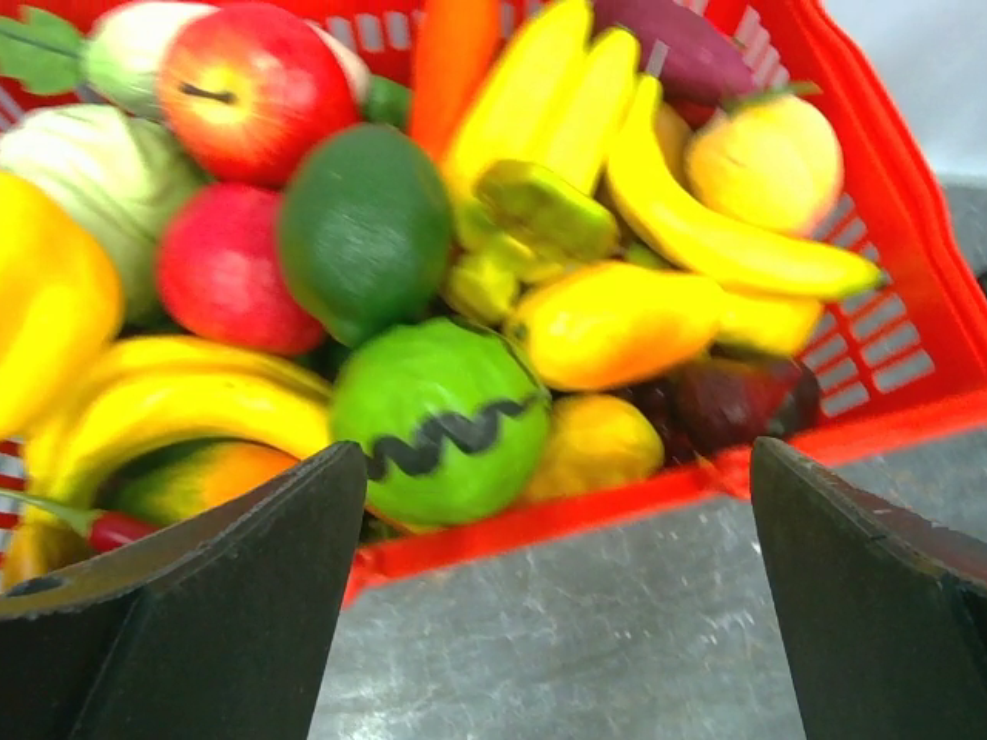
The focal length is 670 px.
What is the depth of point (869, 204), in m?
0.34
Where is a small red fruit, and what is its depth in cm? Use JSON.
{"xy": [224, 293], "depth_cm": 26.4}
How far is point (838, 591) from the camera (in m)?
0.10
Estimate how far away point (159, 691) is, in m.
0.07
